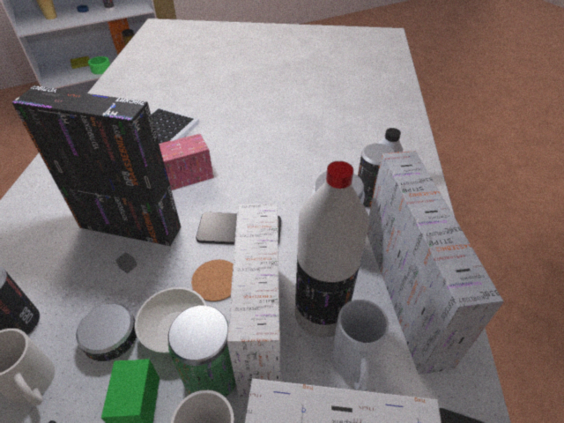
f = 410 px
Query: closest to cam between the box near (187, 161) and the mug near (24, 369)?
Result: The mug
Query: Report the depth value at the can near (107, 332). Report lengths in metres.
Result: 0.62 m
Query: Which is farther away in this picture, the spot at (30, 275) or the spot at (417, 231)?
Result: The spot at (30, 275)
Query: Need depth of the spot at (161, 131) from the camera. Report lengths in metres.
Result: 1.00 m
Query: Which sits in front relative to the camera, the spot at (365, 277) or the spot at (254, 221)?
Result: The spot at (254, 221)
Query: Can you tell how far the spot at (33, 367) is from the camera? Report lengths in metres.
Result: 0.56 m
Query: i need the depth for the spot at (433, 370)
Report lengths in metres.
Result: 0.60 m
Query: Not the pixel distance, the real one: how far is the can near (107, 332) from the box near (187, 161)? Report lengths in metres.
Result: 0.38 m
